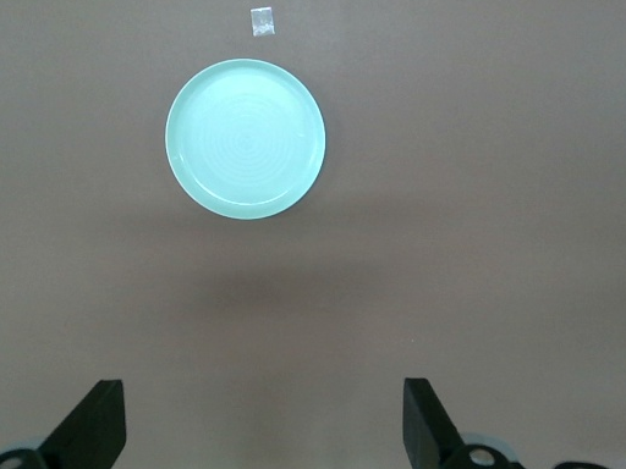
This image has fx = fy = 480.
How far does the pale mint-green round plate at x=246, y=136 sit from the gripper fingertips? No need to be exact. 0.43m
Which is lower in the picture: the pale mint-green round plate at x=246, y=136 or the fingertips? the fingertips
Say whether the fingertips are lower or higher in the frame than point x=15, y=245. lower
